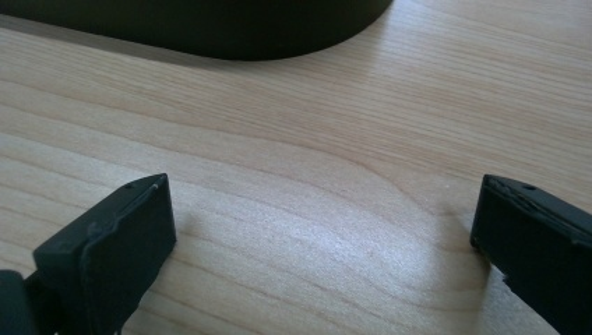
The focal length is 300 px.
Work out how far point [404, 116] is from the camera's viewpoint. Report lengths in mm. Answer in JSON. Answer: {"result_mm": 117}
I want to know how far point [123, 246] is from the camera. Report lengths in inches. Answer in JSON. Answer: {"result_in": 2.4}
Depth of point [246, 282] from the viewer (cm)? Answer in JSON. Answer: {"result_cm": 9.1}
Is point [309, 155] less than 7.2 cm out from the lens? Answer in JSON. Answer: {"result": false}
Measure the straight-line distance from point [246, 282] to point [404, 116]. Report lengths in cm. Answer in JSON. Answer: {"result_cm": 8.2}
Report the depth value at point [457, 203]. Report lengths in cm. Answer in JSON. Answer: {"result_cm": 10.1}
